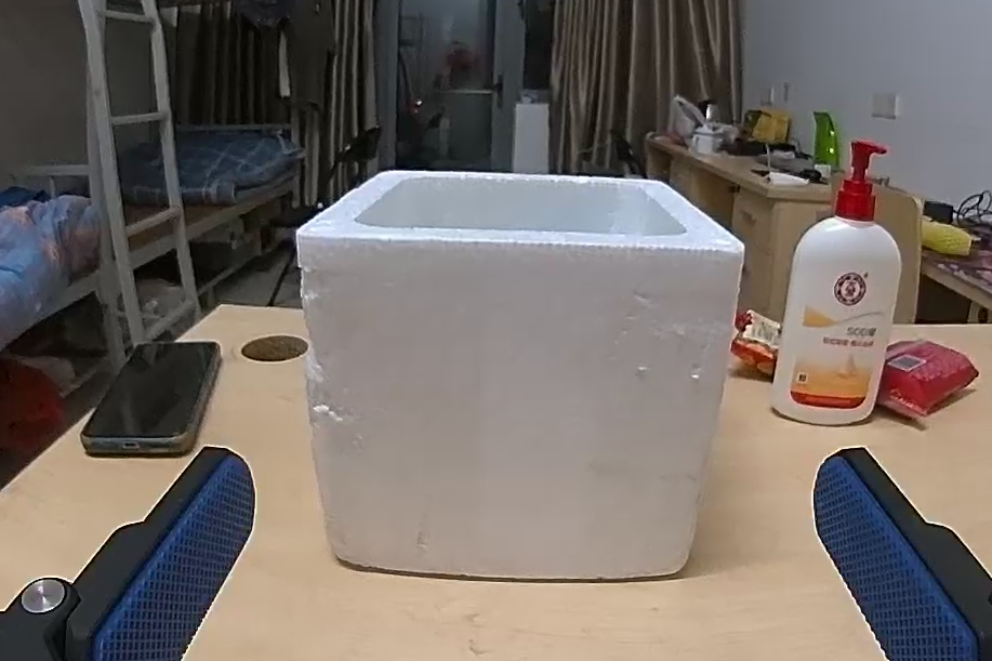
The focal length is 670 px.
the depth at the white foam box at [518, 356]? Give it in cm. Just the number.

25.0

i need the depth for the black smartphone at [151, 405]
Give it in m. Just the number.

0.386

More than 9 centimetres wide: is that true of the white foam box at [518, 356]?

Yes.

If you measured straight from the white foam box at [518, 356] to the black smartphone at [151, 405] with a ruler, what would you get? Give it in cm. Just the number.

29.0

